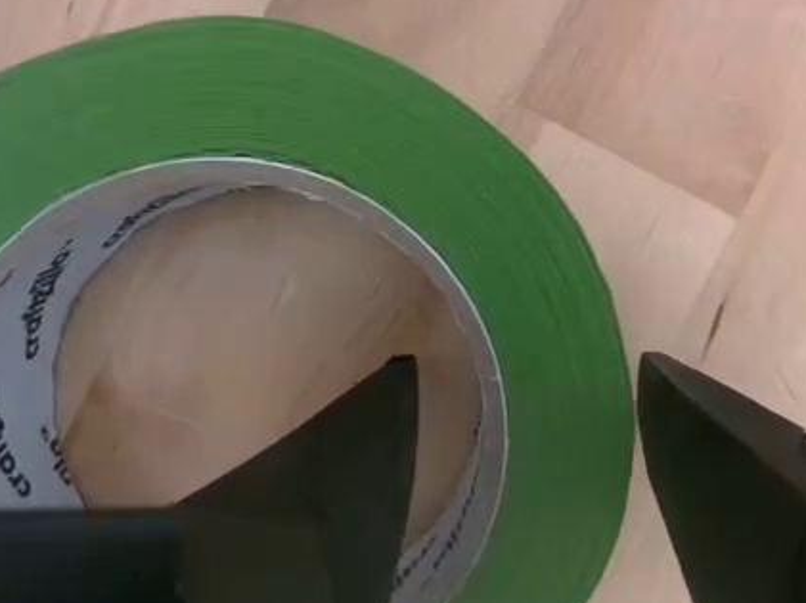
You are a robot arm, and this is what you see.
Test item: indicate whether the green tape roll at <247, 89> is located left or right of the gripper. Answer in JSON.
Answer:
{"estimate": "left"}
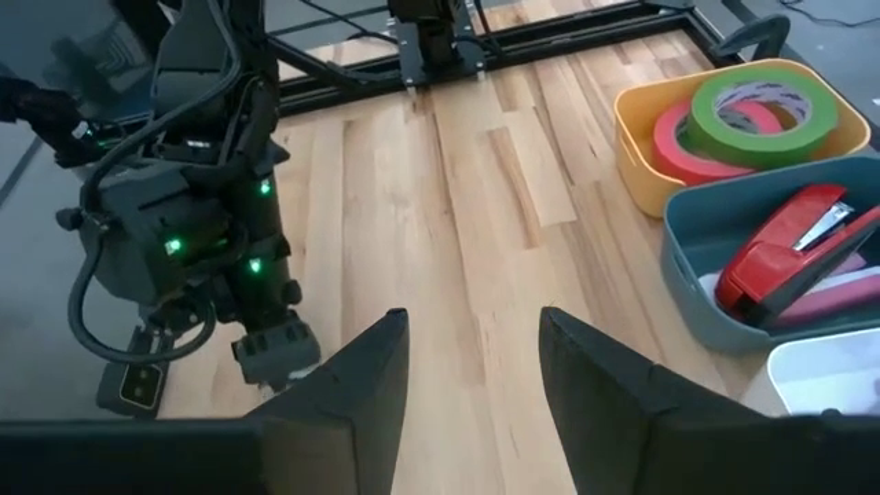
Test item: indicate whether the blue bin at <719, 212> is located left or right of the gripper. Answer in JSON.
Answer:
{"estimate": "right"}
